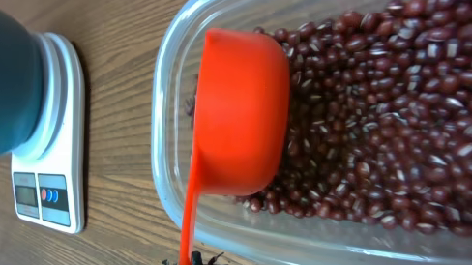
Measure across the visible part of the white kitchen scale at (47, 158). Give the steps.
Actual span ≈ 21.0 cm
Edge pixels: (48, 33), (48, 226)
Apparent span = 226 - 33 = 193 px
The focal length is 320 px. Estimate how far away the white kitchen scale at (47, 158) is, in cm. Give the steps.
Depth = focal length * actual span / apparent span = 320 * 21.0 / 193 = 34.8 cm
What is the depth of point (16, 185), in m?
0.404
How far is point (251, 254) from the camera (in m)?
0.122
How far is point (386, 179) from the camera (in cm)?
13.1
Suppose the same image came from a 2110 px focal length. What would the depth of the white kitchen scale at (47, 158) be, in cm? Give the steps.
Depth = focal length * actual span / apparent span = 2110 * 21.0 / 193 = 229.6 cm
